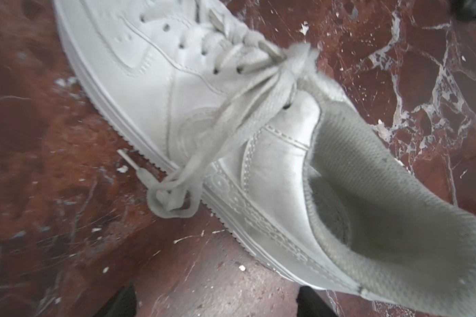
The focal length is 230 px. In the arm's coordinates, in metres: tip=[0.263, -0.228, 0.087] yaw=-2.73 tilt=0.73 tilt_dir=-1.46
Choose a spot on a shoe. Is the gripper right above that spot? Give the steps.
Shoe: at (227, 107)
Where the gripper would land: (185, 267)
Error right in the picture ≈ 0.002 m
Error up in the picture ≈ 0.075 m
Picture right, in the arm's axes = (cos(yaw), sin(yaw)) = (cos(-2.73), sin(-2.73)) = (-0.916, -0.400)
Picture up, in the arm's axes = (-sin(yaw), cos(yaw)) = (0.400, -0.916)
Move = error right * picture right + error up * picture up = 0.002 * (-0.916, -0.400) + 0.075 * (0.400, -0.916) = (0.028, -0.069) m
Goal = tip + move = (0.263, -0.228) + (0.028, -0.069) = (0.291, -0.297) m
Length of the move = sqrt(0.028^2 + (-0.069)^2) = 0.074 m
Lined up (within 0.02 m)? 0.074 >= 0.02, so no
